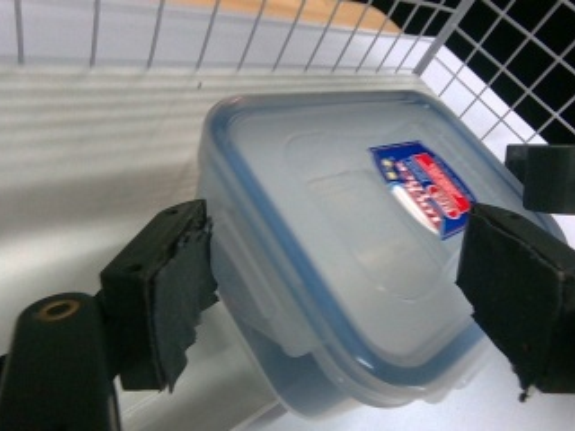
[request] The point at (399, 223) — depth in inches? Digits only.
[reply] 4
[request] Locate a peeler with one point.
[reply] not in the image
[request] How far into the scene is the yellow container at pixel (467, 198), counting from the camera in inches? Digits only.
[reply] no yellow container in this image
[request] Any container in view?
[reply] yes
